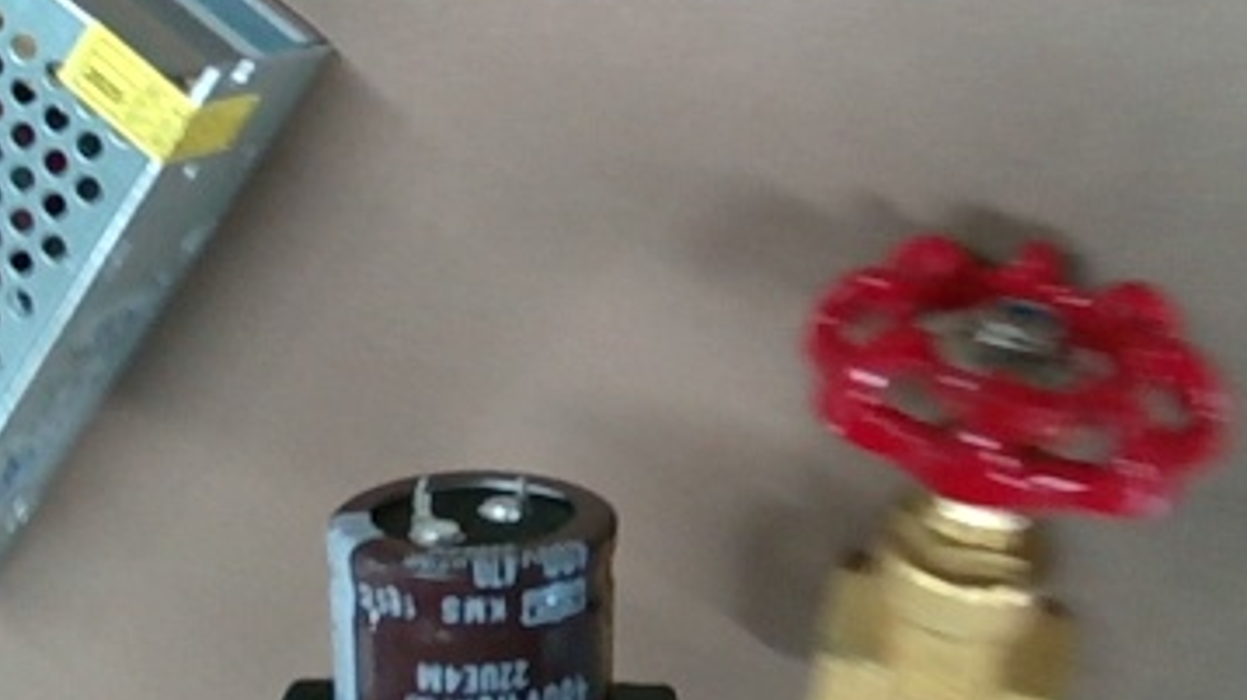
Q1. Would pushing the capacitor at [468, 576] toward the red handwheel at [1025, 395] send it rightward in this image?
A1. yes

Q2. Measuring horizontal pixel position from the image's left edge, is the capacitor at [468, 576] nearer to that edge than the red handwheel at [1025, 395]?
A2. yes

